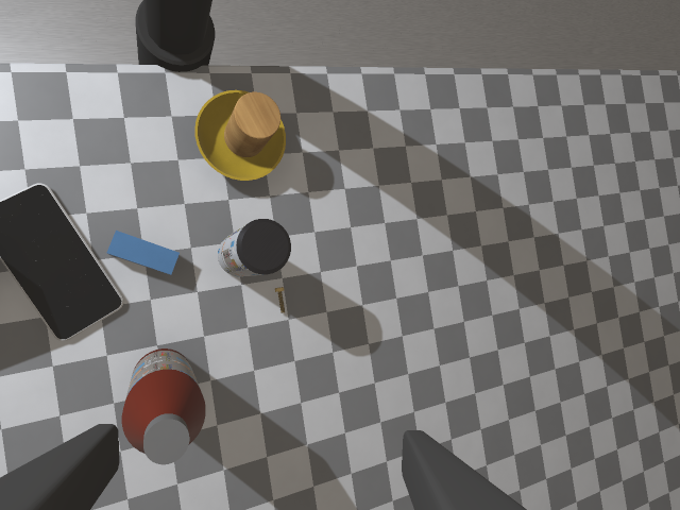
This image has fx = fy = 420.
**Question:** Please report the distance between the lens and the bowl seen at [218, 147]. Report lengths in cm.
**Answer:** Approximately 50.5 centimetres.

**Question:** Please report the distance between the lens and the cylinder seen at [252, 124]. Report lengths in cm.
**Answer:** Approximately 44.6 centimetres.

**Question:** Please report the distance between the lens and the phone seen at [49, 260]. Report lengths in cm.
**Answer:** Approximately 41.9 centimetres.

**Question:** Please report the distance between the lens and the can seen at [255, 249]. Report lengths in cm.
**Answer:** Approximately 38.5 centimetres.

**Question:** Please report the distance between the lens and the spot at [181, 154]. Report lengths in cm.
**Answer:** Approximately 49.0 centimetres.

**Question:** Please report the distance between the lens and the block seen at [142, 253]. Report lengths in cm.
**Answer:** Approximately 44.1 centimetres.

